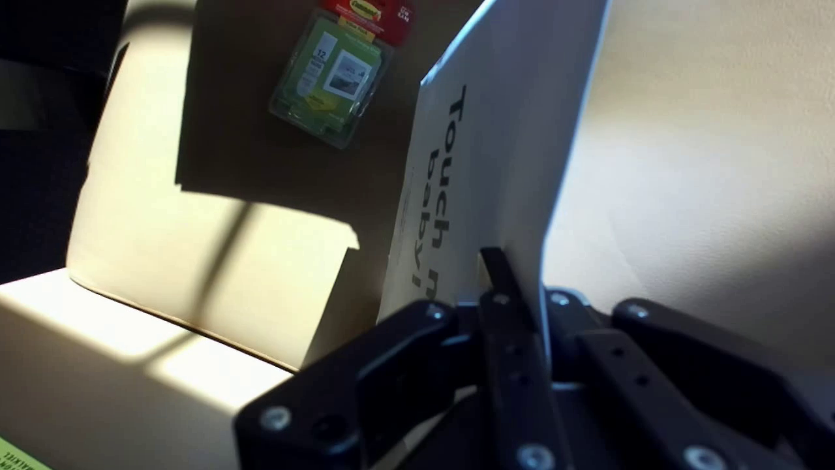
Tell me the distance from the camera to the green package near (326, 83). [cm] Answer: Estimated at 53.1 centimeters.
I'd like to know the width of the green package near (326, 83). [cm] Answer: Close to 9.2 centimeters.
